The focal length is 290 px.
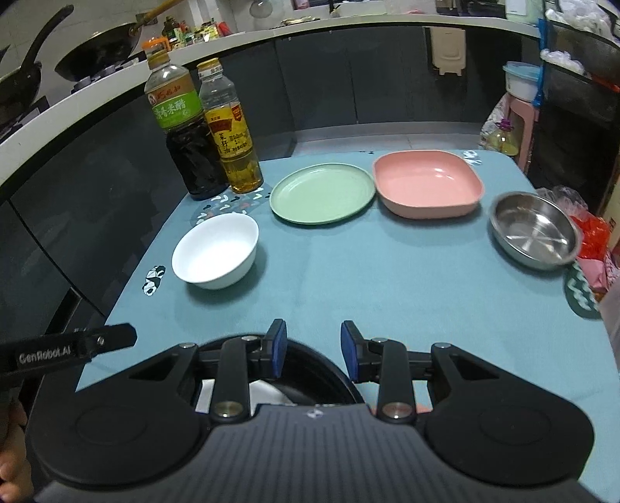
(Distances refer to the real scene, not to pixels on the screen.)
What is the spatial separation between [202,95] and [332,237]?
274mm

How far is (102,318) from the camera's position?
0.415 m

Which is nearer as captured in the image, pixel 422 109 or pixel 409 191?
pixel 409 191

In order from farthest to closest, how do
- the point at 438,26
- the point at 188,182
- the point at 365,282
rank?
the point at 438,26 → the point at 188,182 → the point at 365,282

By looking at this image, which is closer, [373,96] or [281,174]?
[281,174]

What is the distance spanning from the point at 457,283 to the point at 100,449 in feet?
0.962

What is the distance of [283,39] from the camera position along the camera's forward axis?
4.205ft

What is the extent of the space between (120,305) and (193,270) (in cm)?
13.7

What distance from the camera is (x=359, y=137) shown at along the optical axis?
5.550 feet

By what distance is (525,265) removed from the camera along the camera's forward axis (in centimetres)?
25.0

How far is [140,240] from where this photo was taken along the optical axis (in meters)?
0.527

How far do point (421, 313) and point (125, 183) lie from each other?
56.4 centimetres

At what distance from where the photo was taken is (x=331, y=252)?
1.063 feet

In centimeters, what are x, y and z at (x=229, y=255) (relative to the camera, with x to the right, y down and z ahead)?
(-9.8, -0.1, 33.4)

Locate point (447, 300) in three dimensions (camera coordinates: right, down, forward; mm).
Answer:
(129, 42, 252)

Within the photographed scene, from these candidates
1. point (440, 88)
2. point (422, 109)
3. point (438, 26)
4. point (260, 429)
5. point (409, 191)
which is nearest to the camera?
point (260, 429)

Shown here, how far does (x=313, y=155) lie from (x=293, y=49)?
4.260 ft

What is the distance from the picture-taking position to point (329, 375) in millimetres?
179

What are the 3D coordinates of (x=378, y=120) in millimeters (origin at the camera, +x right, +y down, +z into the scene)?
(408, -837, 1593)

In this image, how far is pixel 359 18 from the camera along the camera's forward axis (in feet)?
3.709

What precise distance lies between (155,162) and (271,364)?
2.086 feet

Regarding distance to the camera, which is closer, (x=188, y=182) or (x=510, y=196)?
(x=510, y=196)

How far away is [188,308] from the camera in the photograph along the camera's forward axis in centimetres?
30.4
